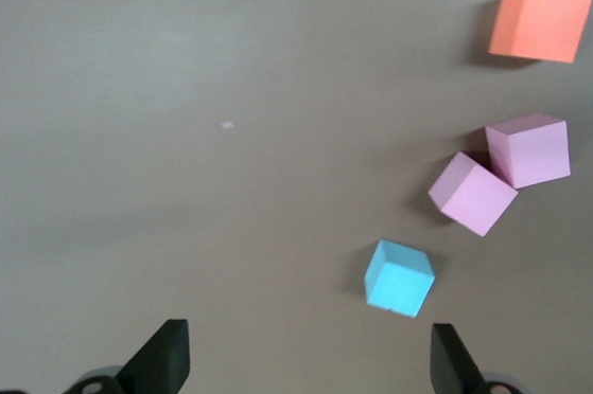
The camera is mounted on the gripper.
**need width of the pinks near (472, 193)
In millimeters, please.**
83

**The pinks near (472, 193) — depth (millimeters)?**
438

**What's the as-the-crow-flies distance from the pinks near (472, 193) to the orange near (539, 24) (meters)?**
0.175

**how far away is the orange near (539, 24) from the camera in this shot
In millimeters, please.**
387

